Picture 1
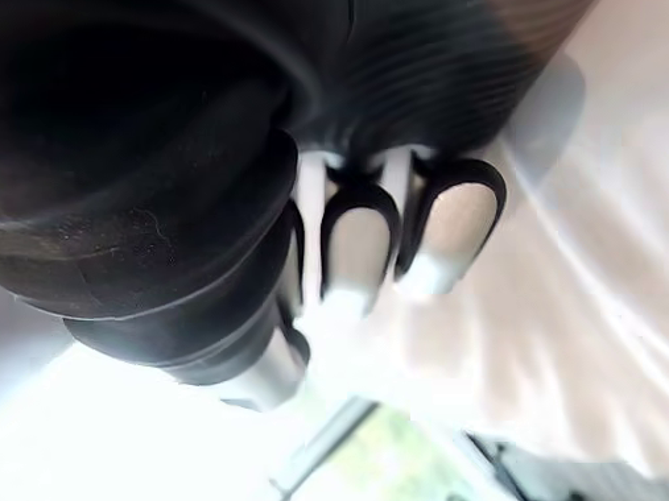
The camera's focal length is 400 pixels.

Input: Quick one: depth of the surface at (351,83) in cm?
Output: 8.0
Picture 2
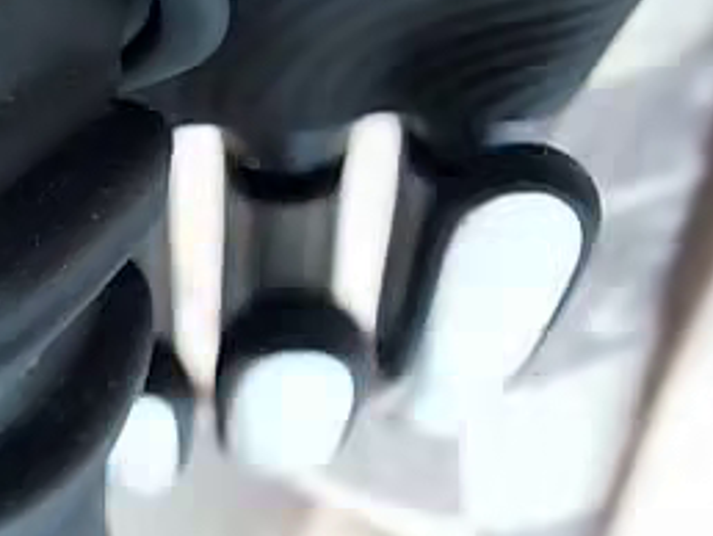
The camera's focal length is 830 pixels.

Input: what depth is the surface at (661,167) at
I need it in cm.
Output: 21.0
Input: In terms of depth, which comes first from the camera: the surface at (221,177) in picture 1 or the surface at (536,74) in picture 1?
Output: surface at (221,177) in picture 1
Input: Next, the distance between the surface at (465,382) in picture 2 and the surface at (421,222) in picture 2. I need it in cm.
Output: 2.6
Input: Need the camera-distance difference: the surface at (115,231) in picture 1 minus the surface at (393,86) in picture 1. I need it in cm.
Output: -3.1
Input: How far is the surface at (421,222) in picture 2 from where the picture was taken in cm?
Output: 10.3
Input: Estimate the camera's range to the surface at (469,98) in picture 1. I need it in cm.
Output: 9.0
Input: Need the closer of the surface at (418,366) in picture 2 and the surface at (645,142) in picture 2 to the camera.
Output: surface at (418,366) in picture 2
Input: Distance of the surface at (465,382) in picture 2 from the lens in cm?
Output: 11.7
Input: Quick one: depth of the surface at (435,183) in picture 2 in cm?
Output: 10.0
